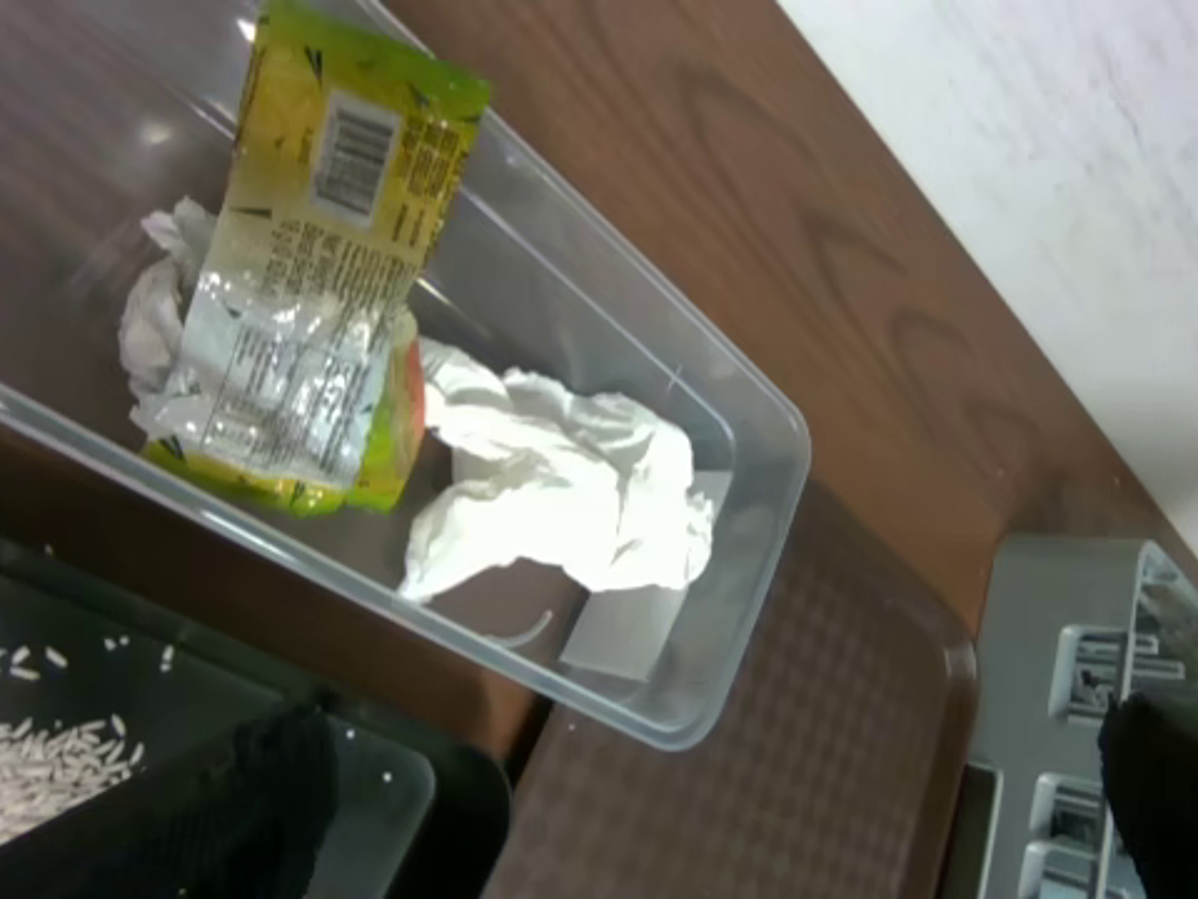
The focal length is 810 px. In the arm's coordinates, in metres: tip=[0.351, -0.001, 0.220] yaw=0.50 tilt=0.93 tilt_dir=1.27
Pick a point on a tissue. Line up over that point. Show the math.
Tissue: at (572, 498)
Spot straight below the gripper: (215, 618)
Offset right in the picture ≈ 0.094 m
Offset up in the picture ≈ 0.041 m
Picture right, in the arm's axes = (cos(yaw), sin(yaw)) = (cos(0.50), sin(0.50)) = (0.878, 0.479)
Picture up, in the arm's axes = (-sin(yaw), cos(yaw)) = (-0.479, 0.878)
Move = offset right × picture right + offset up × picture up = 0.094 × (0.878, 0.479) + 0.041 × (-0.479, 0.878) = (0.063, 0.081) m
Target = tip + move = (0.351, -0.001) + (0.063, 0.081) = (0.414, 0.080) m
Distance to move = √(0.063² + 0.081²) = 0.103 m
Lined up to begin with (within 0.02 m)? 0.103 ≥ 0.02, so no
